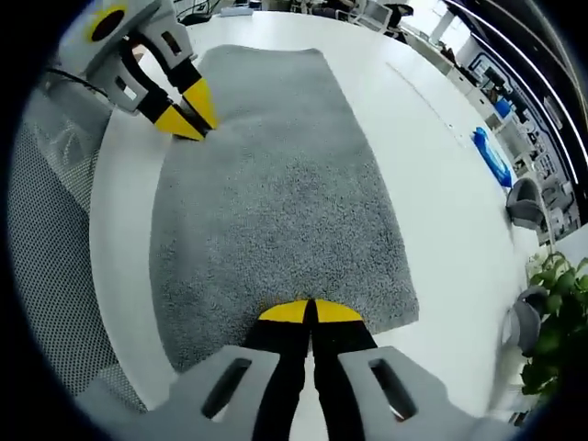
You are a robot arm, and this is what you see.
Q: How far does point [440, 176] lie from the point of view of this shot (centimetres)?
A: Approximately 21.2 centimetres
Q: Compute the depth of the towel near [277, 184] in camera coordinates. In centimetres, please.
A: Approximately 14.4 centimetres
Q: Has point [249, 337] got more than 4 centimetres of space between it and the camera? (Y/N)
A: Y
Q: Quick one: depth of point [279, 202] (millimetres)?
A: Approximately 139 millimetres
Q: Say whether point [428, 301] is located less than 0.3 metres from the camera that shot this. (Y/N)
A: Y
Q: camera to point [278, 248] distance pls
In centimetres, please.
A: Approximately 12.7 centimetres
